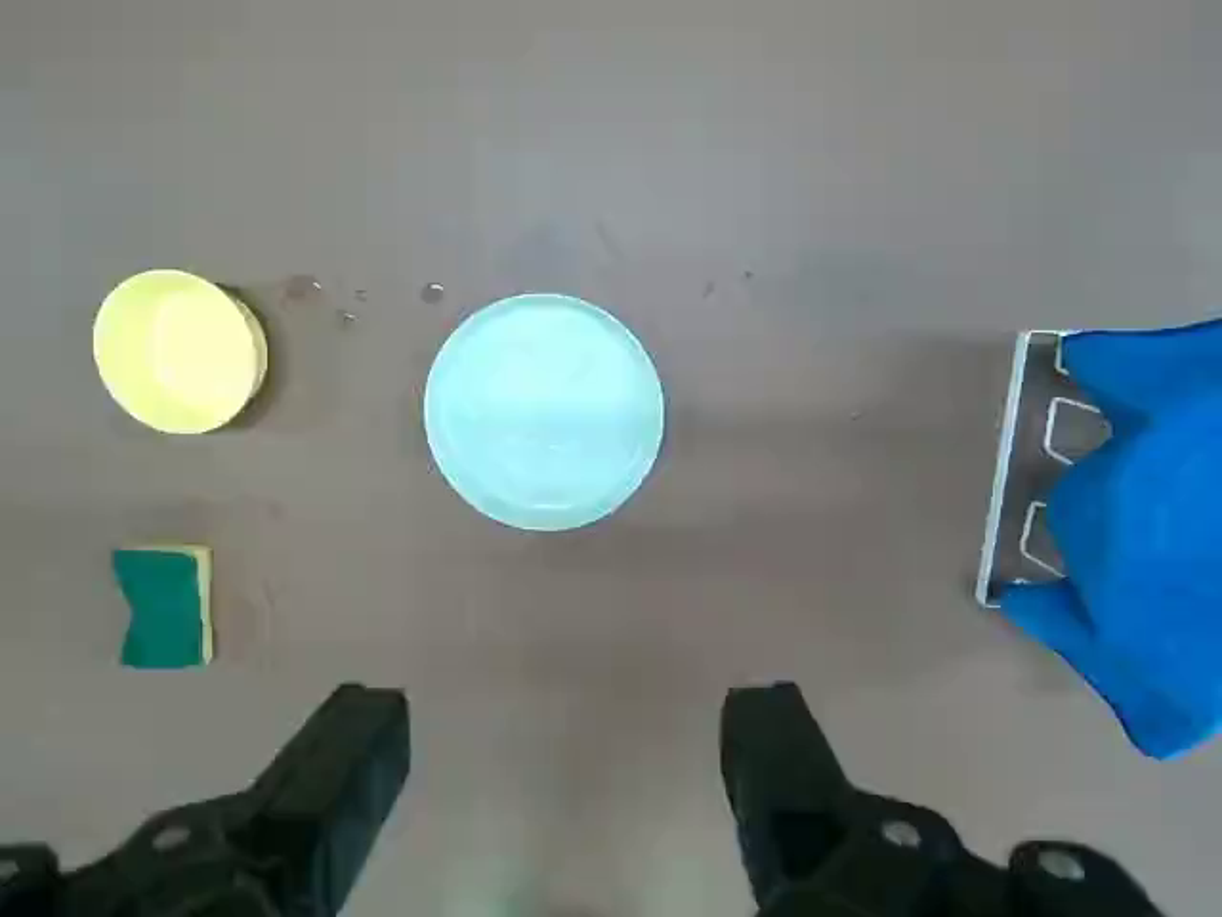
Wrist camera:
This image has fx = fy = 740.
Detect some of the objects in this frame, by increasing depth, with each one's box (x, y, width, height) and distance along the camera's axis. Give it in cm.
1. blue cloth: [1001, 321, 221, 437]; 43.3 cm
2. yellow cup: [94, 269, 173, 165]; 57.1 cm
3. light blue plate: [424, 294, 240, 237]; 58.2 cm
4. green sponge: [113, 544, 101, 125]; 59.6 cm

